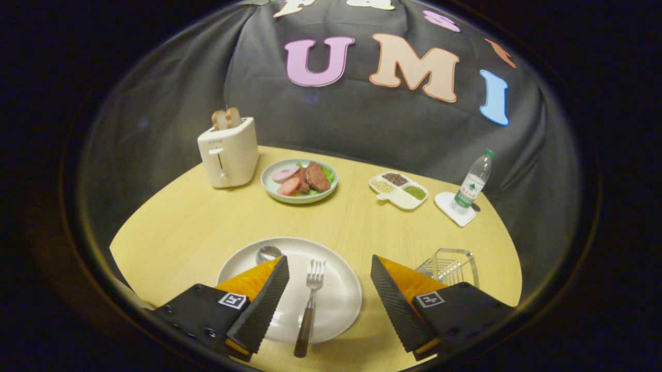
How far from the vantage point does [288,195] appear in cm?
39.1

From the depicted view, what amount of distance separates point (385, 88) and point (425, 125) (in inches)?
8.46

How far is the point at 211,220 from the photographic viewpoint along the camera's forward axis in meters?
0.309

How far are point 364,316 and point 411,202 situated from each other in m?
0.337

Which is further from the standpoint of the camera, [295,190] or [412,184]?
[412,184]

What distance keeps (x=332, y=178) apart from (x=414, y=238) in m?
0.279

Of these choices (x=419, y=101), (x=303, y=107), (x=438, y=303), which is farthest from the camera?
(x=303, y=107)

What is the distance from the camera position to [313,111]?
0.595m

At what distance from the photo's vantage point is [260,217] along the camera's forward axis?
0.345 m

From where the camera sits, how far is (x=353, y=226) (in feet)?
1.154

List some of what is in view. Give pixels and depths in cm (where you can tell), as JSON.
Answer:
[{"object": "fork", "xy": [309, 305], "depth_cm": 19.3}, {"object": "plate", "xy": [339, 305], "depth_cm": 19.5}, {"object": "wire cutlery holder", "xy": [452, 264]}, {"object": "spoon", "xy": [268, 253], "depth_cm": 24.9}]

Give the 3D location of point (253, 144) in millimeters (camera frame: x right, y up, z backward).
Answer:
(-244, 166, -454)

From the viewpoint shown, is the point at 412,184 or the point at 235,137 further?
the point at 412,184

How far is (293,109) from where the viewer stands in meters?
0.601

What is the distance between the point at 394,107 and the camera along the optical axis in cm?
51.4

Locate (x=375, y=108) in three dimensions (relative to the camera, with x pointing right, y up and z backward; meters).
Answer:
(0.149, 0.354, -0.535)

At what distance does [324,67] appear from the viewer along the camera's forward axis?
1.513 ft

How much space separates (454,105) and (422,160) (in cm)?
30.4
